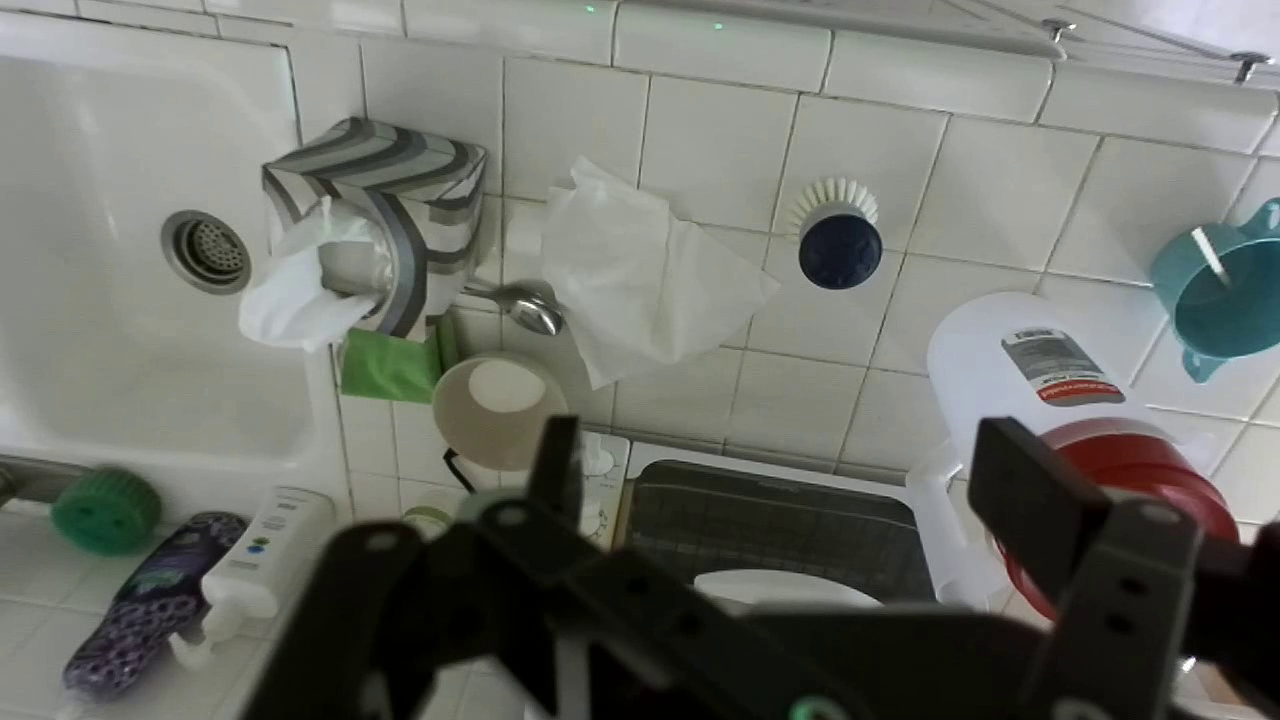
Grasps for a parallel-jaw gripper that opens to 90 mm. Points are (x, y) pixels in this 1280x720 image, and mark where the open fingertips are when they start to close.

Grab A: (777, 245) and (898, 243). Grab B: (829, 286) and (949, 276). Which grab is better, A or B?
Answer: A

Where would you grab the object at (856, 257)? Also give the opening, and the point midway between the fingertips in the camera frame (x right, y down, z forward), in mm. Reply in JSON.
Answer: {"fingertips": [[785, 257], [889, 223]], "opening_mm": 79, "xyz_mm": [147, -91, 555]}

